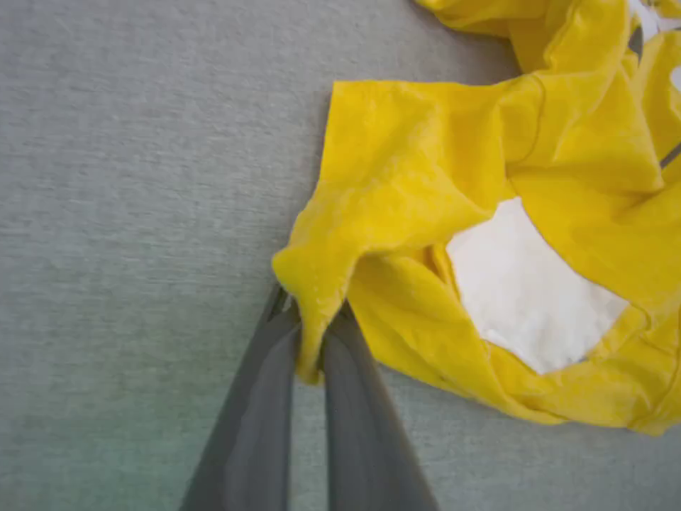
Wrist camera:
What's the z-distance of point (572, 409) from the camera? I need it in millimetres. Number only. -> 144
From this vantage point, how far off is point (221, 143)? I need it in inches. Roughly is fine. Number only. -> 5
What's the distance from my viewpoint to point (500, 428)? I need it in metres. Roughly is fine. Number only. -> 0.14
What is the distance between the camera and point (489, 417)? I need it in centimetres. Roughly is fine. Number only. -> 14
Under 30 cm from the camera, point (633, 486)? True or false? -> true
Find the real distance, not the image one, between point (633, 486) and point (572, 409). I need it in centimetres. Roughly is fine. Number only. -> 6
